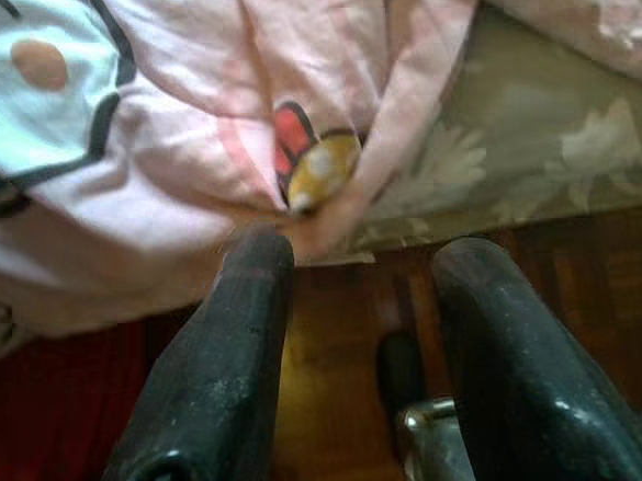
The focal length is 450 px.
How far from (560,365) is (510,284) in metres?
0.019

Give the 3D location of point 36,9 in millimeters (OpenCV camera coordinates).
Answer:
(-167, -136, 260)

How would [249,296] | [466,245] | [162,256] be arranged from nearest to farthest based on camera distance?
[249,296], [466,245], [162,256]

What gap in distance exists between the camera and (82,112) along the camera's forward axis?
0.839 feet

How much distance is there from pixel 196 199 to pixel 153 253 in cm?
4.2

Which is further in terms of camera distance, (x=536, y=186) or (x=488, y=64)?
(x=536, y=186)

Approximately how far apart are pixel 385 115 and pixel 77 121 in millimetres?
176

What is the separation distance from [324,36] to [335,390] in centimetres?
61.5

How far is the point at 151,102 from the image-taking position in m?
0.261

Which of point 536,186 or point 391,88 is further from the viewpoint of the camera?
point 536,186

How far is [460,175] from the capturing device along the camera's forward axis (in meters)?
0.299

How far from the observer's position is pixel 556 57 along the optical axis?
26.2cm

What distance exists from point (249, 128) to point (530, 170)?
19.4cm

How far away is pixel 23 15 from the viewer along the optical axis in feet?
0.845

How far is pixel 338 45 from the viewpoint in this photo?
230 millimetres

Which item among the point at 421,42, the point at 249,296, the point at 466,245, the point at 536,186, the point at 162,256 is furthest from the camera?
the point at 536,186

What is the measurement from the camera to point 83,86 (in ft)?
0.846

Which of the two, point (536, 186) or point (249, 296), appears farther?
point (536, 186)

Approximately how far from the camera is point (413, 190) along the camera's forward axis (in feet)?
0.977

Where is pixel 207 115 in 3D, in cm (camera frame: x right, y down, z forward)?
(-6.5, -7.2, 25.4)

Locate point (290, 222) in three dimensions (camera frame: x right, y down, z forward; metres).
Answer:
(-0.018, -0.010, 0.256)

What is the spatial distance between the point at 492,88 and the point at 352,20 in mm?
104

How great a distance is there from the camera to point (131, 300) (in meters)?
0.289
